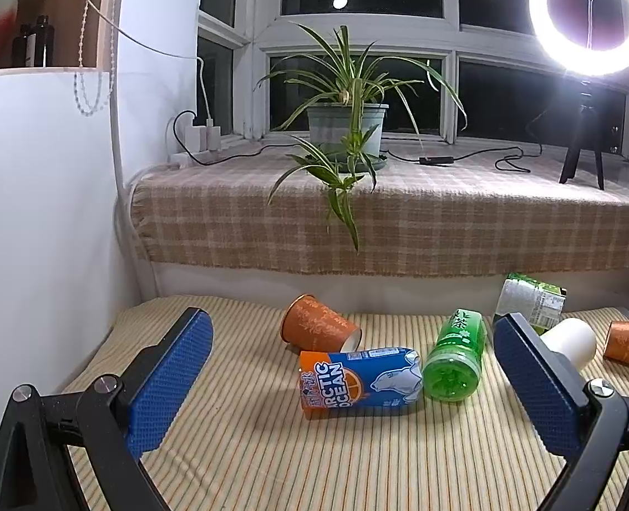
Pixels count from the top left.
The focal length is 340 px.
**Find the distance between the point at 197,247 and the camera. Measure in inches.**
The camera is 20.6 inches from the point at 197,247.

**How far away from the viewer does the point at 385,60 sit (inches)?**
The camera is 40.9 inches from the point at 385,60.

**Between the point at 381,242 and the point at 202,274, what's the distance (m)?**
Just about 0.294 metres.

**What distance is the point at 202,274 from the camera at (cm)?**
Somewhere near 54.8 centimetres.

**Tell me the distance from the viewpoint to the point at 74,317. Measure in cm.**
That's 41.0 centimetres.

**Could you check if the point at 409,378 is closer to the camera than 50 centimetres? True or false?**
true

